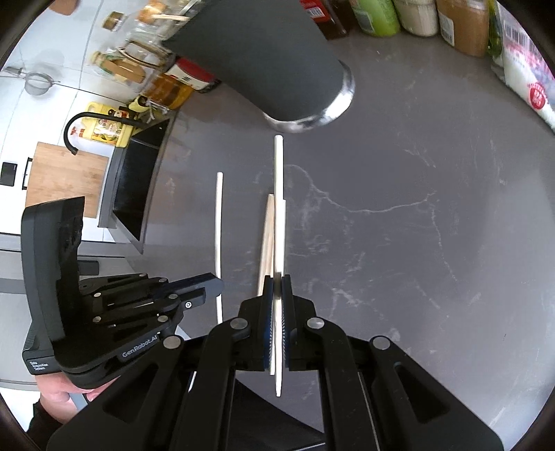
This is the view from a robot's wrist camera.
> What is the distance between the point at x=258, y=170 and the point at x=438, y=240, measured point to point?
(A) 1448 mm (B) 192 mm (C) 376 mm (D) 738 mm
B
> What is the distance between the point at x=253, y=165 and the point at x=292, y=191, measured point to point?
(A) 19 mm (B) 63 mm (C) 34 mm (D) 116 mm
B
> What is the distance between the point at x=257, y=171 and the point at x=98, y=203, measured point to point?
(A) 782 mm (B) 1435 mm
A
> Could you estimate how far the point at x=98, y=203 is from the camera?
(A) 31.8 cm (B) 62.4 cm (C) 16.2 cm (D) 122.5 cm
B
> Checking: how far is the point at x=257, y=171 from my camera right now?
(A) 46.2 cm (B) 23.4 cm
B
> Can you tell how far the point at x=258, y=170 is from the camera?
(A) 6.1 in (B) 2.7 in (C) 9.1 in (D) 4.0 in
C
